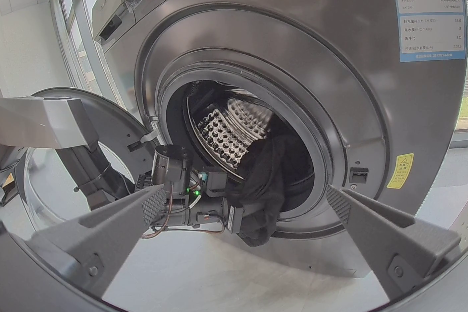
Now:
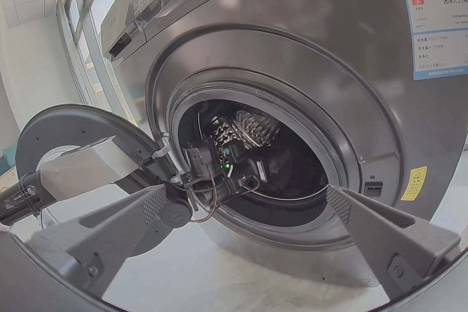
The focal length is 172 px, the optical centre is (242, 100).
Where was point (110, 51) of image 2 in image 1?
[101, 34]
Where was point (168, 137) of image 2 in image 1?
[157, 121]
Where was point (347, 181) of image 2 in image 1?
[333, 167]
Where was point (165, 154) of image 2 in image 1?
[153, 139]
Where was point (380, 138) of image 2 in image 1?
[367, 122]
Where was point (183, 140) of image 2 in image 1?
[171, 123]
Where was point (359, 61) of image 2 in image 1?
[346, 41]
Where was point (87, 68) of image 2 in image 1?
[80, 56]
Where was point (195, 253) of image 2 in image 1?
[184, 239]
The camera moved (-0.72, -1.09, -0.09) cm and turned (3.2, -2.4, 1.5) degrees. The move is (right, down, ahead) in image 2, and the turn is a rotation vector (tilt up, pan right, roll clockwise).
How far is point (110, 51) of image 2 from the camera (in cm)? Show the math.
Match in image 1: (101, 34)
Lens distortion: too large to triangulate
Depth by eye ≈ 30.7 cm
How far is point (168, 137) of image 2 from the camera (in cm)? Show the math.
Match in image 1: (157, 121)
Lens distortion: too large to triangulate
Depth by eye ≈ 34.5 cm
